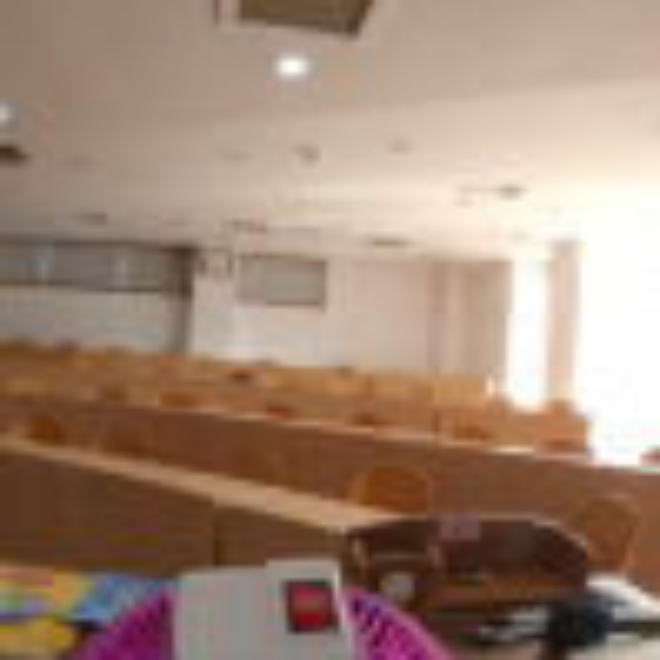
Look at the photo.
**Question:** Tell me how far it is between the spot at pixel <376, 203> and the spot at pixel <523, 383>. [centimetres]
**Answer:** ~338 cm

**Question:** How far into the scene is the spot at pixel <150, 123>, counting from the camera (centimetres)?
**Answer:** ~295 cm

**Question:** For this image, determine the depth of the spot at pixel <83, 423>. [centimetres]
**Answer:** ~353 cm

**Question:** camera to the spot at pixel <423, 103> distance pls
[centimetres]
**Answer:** ~256 cm

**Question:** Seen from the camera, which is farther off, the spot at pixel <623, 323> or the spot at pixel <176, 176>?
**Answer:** The spot at pixel <623, 323>

